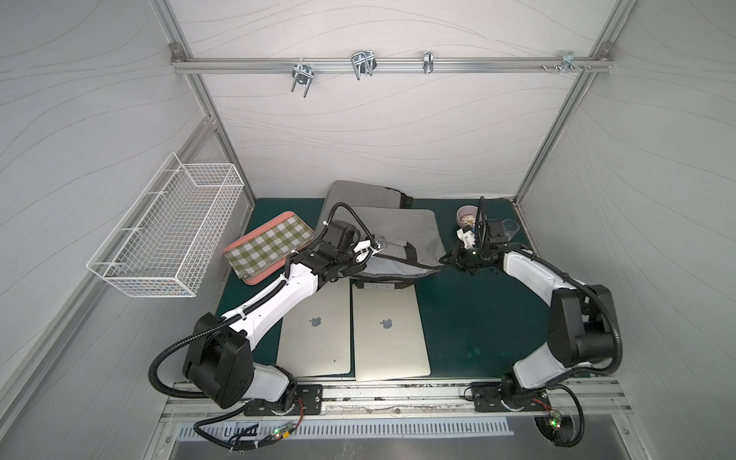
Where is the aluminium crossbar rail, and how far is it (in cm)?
(177, 66), 78.3 cm
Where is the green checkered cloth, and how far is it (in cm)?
(250, 257), 104.1 cm
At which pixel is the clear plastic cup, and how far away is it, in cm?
(509, 226), 109.7 cm
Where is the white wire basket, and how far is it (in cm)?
(164, 244), 69.7 cm
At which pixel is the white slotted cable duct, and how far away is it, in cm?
(342, 430), 71.8 cm
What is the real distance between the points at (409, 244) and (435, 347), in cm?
31.9
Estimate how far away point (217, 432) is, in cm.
71.2
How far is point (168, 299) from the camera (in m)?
0.760
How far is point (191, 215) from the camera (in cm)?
75.6
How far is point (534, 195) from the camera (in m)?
1.195
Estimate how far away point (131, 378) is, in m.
0.645
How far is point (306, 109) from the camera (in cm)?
93.8
